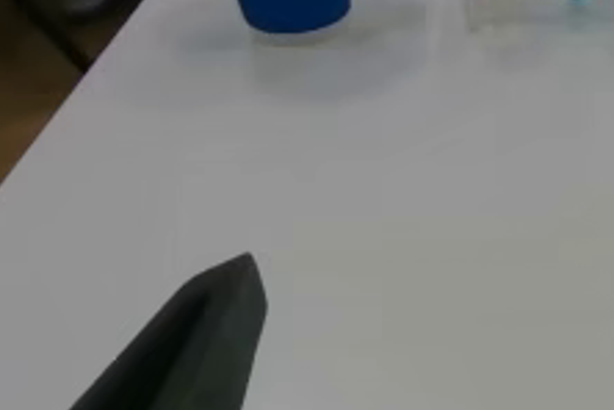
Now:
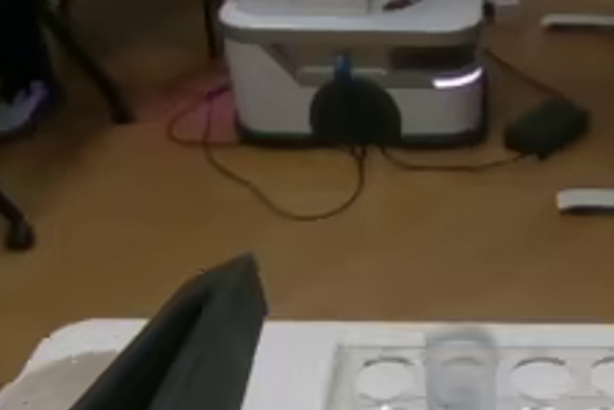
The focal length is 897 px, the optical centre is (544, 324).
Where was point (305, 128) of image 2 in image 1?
out of view
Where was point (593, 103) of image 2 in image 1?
out of view
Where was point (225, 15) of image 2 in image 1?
out of view
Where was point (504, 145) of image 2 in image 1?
out of view
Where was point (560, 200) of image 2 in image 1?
out of view
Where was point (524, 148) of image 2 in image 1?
out of view
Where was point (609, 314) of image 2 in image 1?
out of view
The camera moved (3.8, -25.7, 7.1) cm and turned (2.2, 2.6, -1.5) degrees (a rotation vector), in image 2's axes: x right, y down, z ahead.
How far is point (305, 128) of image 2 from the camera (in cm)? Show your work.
In image 1: out of view, so can't triangulate
Depth: about 204.4 cm
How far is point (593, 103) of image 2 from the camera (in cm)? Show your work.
In image 1: out of view, so can't triangulate
Depth: about 228.2 cm
